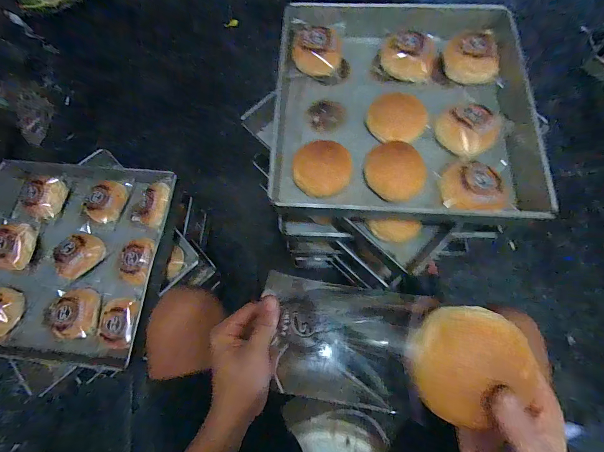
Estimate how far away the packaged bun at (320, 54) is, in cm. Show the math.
Edges: (316, 26), (316, 77)
Actual size: about 9.9 cm
Size in the image = 77 - 26 = 51 px
Focal length: about 290 px
Distance = focal length * actual size / size in the image = 290 * 9.9 / 51 = 56.3 cm
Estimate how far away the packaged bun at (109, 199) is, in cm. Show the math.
Edges: (117, 181), (95, 222)
Actual size: about 10.6 cm
Size in the image = sqrt((117 - 95)^2 + (222 - 181)^2) = 47 px
Distance = focal length * actual size / size in the image = 290 * 10.6 / 47 = 65.4 cm
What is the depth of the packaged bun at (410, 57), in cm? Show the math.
Edges: (378, 57), (435, 57)
Actual size: about 10.6 cm
Size in the image = 435 - 378 = 57 px
Distance = focal length * actual size / size in the image = 290 * 10.6 / 57 = 53.9 cm
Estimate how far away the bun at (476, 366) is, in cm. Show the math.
Edges: (408, 367), (539, 367)
Actual size: about 10.3 cm
Size in the image = 539 - 408 = 131 px
Distance = focal length * actual size / size in the image = 290 * 10.3 / 131 = 22.8 cm
